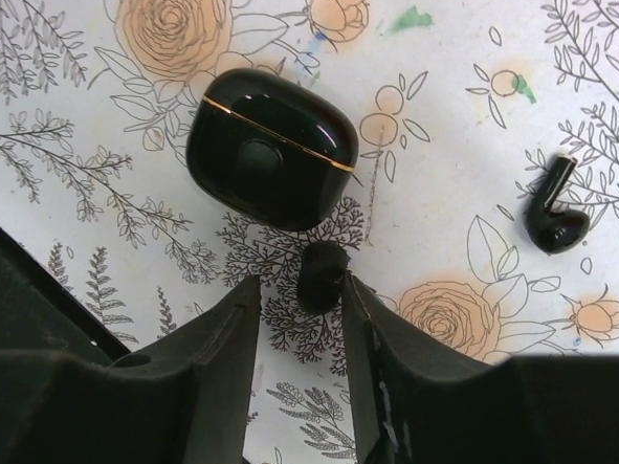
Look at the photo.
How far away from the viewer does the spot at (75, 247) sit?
It's roughly 17 cm from the lens.
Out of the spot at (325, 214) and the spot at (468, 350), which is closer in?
The spot at (325, 214) is closer.
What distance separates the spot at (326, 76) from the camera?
I'd say 14 cm.
